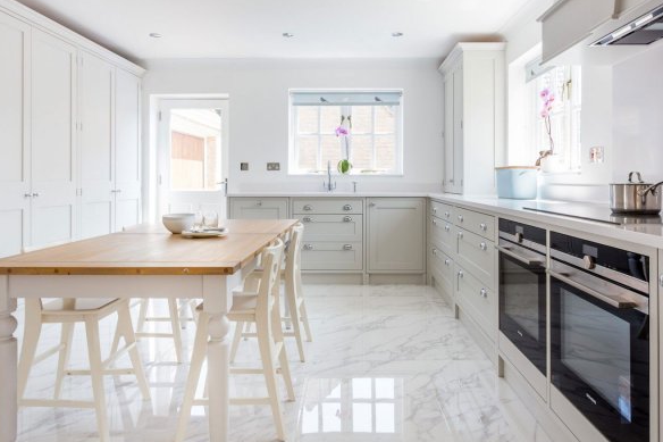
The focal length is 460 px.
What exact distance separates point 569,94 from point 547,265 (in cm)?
187

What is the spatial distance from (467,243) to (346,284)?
1943mm

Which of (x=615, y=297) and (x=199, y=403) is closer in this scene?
(x=615, y=297)

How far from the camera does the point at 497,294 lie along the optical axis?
95.8 inches

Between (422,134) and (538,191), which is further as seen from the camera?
(422,134)

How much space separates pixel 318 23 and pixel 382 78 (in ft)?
4.53

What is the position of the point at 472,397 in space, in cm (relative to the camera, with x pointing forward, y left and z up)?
(227, -70, -87)

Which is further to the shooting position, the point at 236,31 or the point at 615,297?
the point at 236,31

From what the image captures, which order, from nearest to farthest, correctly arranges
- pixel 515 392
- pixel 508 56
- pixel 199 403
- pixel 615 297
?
1. pixel 615 297
2. pixel 199 403
3. pixel 515 392
4. pixel 508 56

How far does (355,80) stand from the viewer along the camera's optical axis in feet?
17.0

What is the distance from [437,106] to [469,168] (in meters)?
1.23

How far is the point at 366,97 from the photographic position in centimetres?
522

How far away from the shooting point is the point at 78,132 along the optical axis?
14.1ft

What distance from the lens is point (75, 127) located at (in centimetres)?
423

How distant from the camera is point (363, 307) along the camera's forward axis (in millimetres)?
3926

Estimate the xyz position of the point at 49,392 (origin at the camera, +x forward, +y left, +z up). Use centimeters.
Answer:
(246, 138, -84)

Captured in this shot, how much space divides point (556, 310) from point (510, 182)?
1676mm

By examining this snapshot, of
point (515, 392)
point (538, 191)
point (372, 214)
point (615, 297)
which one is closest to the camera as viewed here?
point (615, 297)

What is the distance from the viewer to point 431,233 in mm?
4515

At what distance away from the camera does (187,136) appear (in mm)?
5592

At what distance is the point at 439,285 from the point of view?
420 centimetres

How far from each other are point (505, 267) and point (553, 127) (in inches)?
65.9

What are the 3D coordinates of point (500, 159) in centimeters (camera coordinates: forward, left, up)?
(418, -161, 58)
